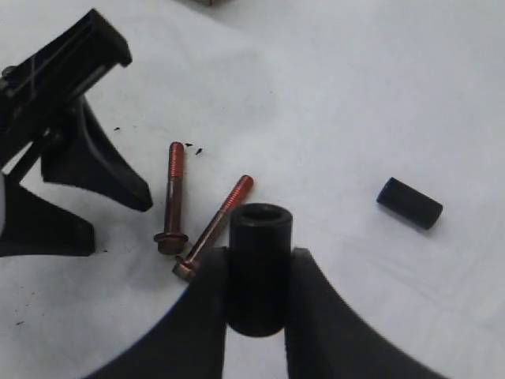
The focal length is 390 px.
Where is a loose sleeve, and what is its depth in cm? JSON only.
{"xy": [409, 203], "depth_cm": 23.2}
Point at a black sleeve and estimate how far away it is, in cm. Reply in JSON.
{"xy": [259, 268], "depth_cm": 10.6}
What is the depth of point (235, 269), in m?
0.109
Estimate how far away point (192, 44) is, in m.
0.291
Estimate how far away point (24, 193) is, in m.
0.198
